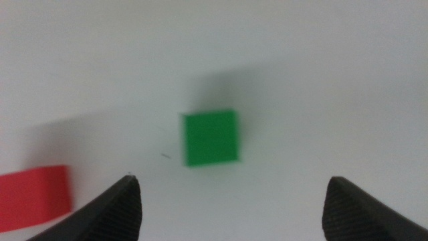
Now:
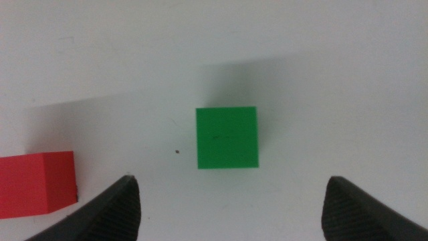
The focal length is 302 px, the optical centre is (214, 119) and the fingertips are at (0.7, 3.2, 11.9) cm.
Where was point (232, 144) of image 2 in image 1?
[215, 143]
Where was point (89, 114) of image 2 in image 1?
[80, 129]
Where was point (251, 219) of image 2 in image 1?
[238, 210]
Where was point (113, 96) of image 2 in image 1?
[102, 110]
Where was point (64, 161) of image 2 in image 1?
[58, 174]
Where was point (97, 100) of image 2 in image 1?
[88, 115]
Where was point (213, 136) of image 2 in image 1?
[198, 138]
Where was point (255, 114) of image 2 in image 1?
[236, 117]
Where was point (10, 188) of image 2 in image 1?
[9, 202]
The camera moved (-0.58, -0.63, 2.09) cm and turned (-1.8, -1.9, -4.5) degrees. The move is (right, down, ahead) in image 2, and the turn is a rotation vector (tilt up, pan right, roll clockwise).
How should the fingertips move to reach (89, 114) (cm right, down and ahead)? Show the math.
Match in image 1: (80, 129)
Lens distortion: small
Without the rotation = (80, 129) rotated by (1.8, 1.9, 4.5) degrees = (92, 109)
Shift in y = 109 - 114 = -5 px, too small to triangulate
Depth ≈ 29.8 cm
Right of the camera = (x - centre x) * depth / focal length = (89 - 214) * 29.8 / 302 = -12.3 cm
Down from the camera = (y - centre y) * depth / focal length = (114 - 119) * 29.8 / 302 = -0.5 cm
Offset = (right, down, depth) - fingertips = (-12.3, -0.5, 29.8) - (0.7, 3.2, 11.9) = (-13.0, -3.7, 17.9) cm
If I closed now, would that point be between the fingertips? no
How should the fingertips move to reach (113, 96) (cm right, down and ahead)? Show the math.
Match in image 1: (102, 110)
Lens distortion: small
Without the rotation = (102, 110) rotated by (1.8, 1.9, 4.5) degrees = (114, 92)
Shift in y = 92 - 96 = -4 px, too small to triangulate
Depth ≈ 29.8 cm
Right of the camera = (x - centre x) * depth / focal length = (113 - 214) * 29.8 / 302 = -10.0 cm
Down from the camera = (y - centre y) * depth / focal length = (96 - 119) * 29.8 / 302 = -2.3 cm
Offset = (right, down, depth) - fingertips = (-10.0, -2.3, 29.8) - (0.7, 3.2, 11.9) = (-10.7, -5.5, 17.9) cm
If I closed now, would that point be between the fingertips? no
